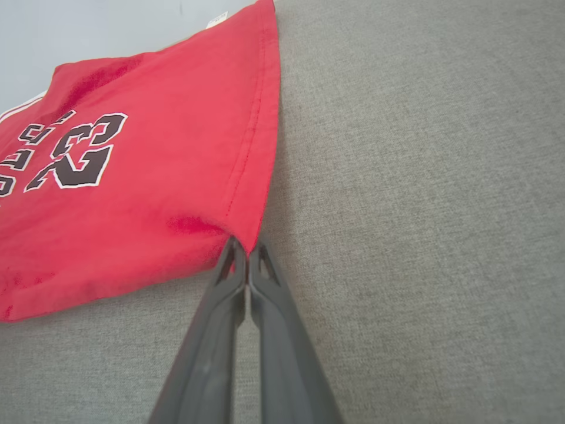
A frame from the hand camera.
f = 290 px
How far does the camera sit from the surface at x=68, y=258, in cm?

16.5 centimeters

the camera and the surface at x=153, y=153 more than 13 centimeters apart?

yes

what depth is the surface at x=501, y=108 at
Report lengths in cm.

15.5 centimeters

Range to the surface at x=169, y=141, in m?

0.195 meters

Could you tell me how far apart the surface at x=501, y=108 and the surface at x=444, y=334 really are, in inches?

4.7 inches

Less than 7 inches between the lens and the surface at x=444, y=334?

yes

